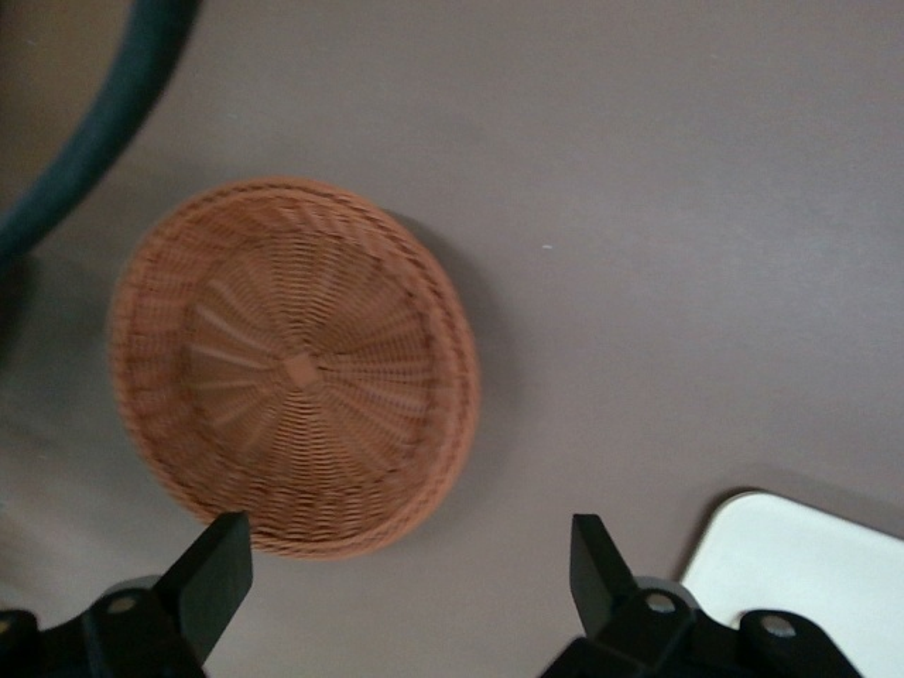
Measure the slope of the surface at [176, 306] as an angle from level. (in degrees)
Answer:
~56 degrees
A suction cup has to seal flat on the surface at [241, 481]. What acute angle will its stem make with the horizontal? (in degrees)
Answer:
~41 degrees
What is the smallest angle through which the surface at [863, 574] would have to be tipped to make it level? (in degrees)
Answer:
~1 degree
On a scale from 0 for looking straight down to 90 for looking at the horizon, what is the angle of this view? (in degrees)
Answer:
~15 degrees
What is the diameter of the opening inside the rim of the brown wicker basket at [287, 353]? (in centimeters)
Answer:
~27 cm
